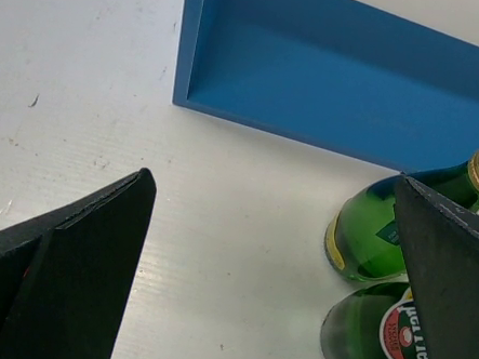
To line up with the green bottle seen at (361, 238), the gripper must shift right.
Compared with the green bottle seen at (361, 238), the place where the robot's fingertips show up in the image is higher.
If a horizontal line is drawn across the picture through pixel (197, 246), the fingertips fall above it.
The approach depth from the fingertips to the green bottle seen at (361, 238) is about 5.0 cm.
